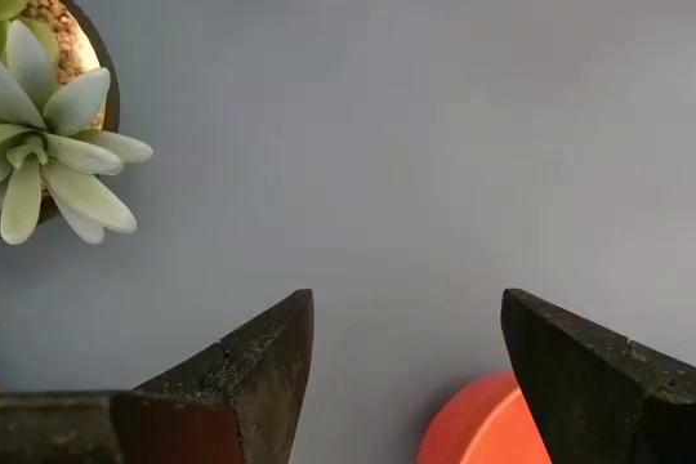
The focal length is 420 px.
- The red bowl at pixel (483, 425) is on the left or the right of the end effector?
A. left B. right
- B
- The small succulent pot at pixel (19, 143) is on the left or the right of the end effector?
A. right B. left
- B
- How far does the hand need to go straight ahead to be even with the small succulent pot at pixel (19, 143)?
- 1.0 inches.
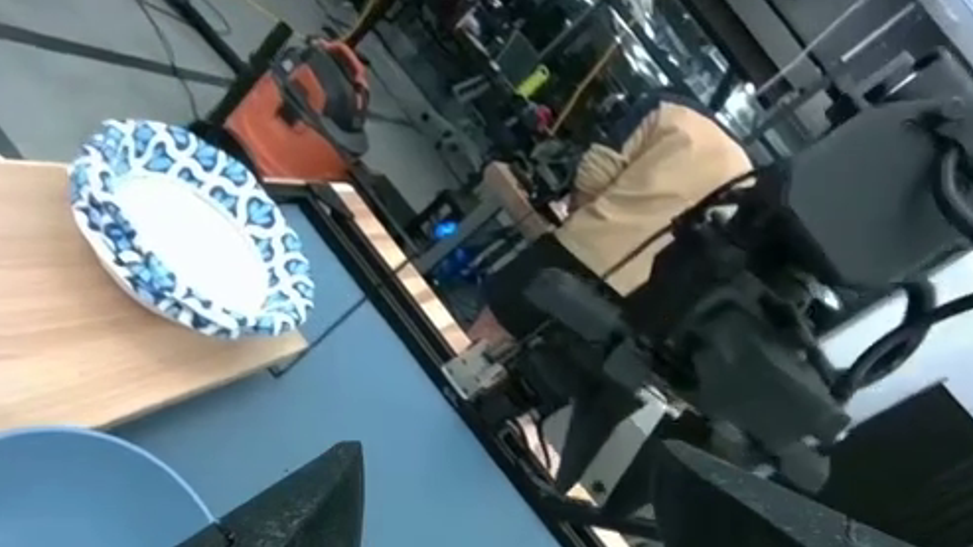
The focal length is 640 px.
- The blue bowl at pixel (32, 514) is on the left or the right of the end effector?
A. left B. right
- A
- How far does the hand need to go straight ahead to be even with the blue bowl?
A. 12.8 inches B. 7.0 inches
- B
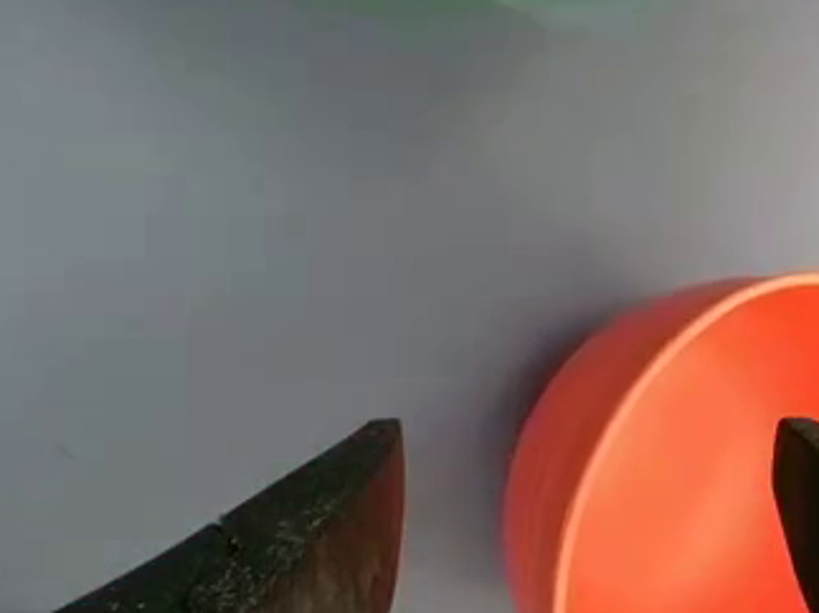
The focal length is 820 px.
- The red bowl at pixel (716, 512) is on the left or the right of the end effector?
A. right B. left
- A
- How far does the hand need to go straight ahead to be even with the red bowl at pixel (716, 512)?
A. 6.6 inches B. 10.1 inches
- A
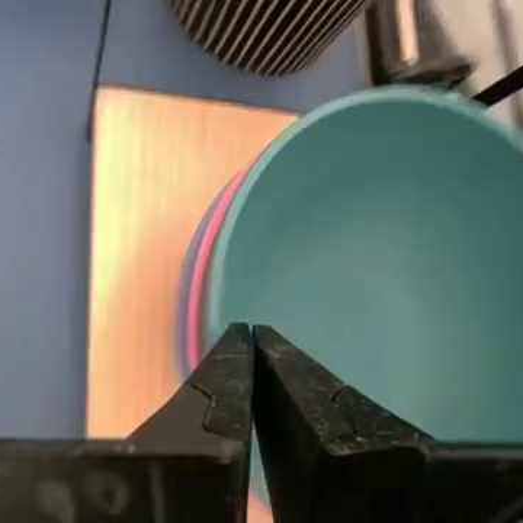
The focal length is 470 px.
- The green bowl at pixel (420, 262) is on the left or the right of the end effector?
A. right B. left
- A
- How far does the hand need to go straight ahead to be even with the green bowl at pixel (420, 262)?
A. 1.8 inches B. 3.5 inches
- B
